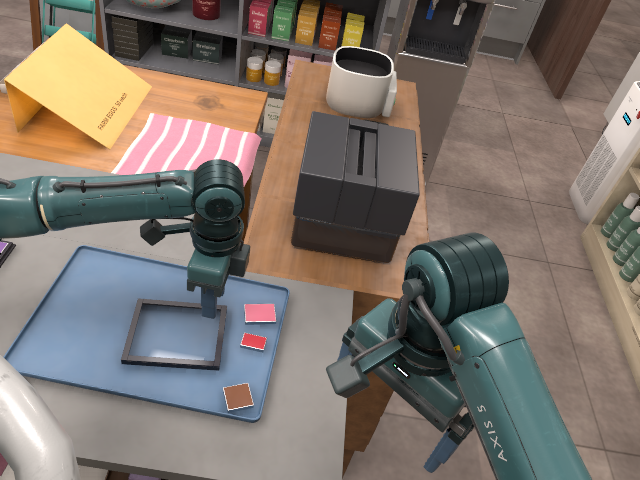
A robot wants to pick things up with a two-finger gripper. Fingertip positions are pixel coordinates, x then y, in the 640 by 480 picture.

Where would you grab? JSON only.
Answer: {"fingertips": [[123, 330], [152, 332]]}

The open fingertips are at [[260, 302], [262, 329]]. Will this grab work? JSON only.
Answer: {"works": true}

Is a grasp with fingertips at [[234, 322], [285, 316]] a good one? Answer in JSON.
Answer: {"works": false, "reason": "blocked"}

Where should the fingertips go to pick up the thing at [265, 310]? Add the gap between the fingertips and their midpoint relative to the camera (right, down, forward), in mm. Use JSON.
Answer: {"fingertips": [[259, 302], [261, 329]], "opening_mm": 58, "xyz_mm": [-101, 127, 922]}

